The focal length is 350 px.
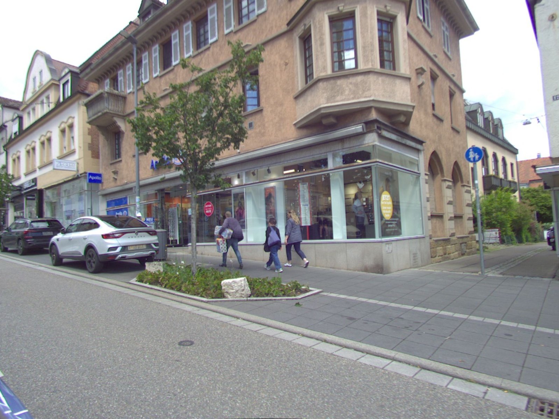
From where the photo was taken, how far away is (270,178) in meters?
12.1

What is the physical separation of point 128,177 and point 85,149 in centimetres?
610

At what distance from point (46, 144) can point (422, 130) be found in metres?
25.7

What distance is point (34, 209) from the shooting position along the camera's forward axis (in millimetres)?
28575

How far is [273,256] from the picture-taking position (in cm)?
956

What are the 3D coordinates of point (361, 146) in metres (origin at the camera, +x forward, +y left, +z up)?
(9.29, -2.18, 1.63)

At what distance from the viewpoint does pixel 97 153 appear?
853 inches

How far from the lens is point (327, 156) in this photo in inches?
416

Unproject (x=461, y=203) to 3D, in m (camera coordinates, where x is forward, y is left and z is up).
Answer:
(15.69, -8.06, 0.26)

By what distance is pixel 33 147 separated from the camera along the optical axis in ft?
88.7

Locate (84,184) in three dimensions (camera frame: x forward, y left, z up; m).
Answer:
(20.93, 11.92, 1.48)

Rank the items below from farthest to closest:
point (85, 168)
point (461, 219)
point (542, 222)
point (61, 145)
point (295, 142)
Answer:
point (542, 222)
point (61, 145)
point (85, 168)
point (461, 219)
point (295, 142)

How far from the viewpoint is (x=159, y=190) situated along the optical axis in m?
15.8

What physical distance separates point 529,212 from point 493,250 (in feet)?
39.1

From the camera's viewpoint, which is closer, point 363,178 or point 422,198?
point 422,198

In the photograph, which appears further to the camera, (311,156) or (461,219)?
(461,219)

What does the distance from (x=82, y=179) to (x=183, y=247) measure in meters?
9.84

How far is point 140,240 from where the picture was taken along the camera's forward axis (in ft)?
31.7

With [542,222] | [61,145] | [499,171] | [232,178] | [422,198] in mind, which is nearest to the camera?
[422,198]

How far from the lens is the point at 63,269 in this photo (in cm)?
1056

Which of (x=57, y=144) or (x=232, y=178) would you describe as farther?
(x=57, y=144)

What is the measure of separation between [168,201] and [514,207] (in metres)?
23.8

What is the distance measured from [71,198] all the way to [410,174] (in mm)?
22322
